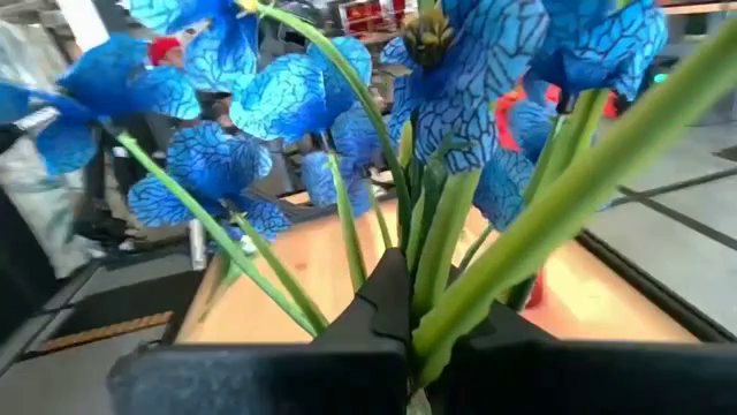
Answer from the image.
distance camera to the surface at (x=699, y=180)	91.4 inches
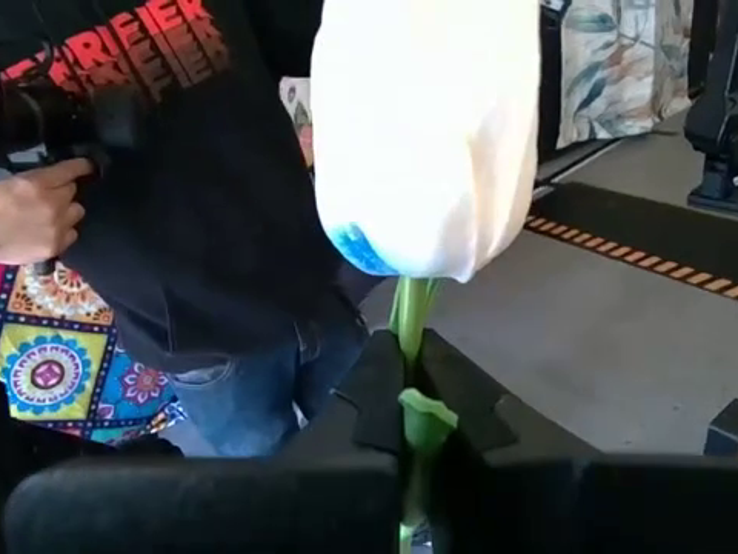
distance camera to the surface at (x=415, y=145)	3.2 inches
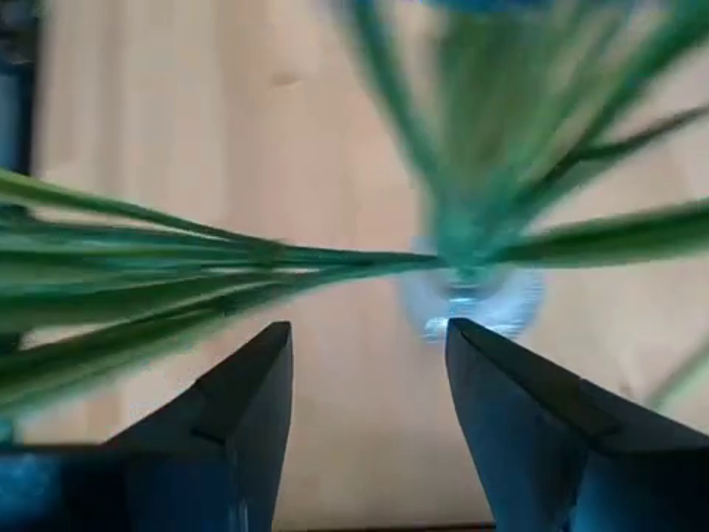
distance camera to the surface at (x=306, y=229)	12.9 inches
